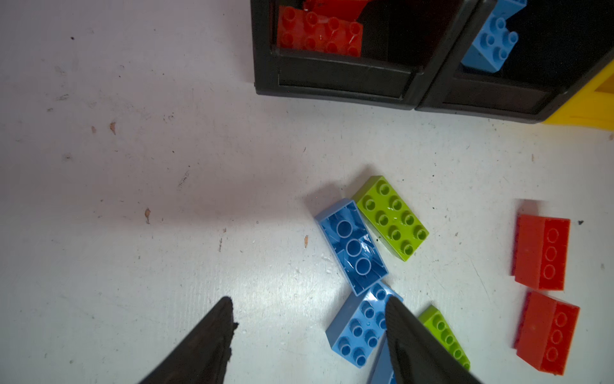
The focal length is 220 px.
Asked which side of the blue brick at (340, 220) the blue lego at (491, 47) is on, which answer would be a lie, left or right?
Left.

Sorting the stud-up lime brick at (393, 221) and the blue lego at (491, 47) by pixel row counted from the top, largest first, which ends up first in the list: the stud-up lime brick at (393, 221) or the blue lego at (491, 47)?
The stud-up lime brick.

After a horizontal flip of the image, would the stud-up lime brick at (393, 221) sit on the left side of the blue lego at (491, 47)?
No.

